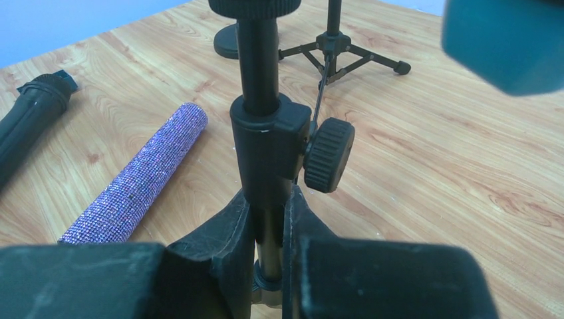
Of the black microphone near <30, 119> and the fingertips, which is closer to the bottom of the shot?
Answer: The fingertips are nearer the bottom of the shot than the black microphone near <30, 119>.
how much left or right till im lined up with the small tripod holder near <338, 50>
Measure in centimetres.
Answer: The side offset from the fingertips to the small tripod holder near <338, 50> works out to 8 centimetres right.
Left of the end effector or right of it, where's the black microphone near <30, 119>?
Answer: Relative to my fingers, the black microphone near <30, 119> is on my left.
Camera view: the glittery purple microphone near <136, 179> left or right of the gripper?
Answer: Relative to the gripper, the glittery purple microphone near <136, 179> is on the left.
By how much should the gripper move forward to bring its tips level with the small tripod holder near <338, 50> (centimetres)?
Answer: In the pointing direction, the distance still to close between the jaws and the small tripod holder near <338, 50> is 24 centimetres.
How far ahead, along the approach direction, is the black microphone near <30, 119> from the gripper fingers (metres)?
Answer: The fingertips would draw level with the black microphone near <30, 119> after a forward move of 0.17 metres.
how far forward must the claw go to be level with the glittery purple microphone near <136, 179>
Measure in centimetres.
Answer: In the gripper's forward direction, the gap from the tips to the glittery purple microphone near <136, 179> measures 6 centimetres.
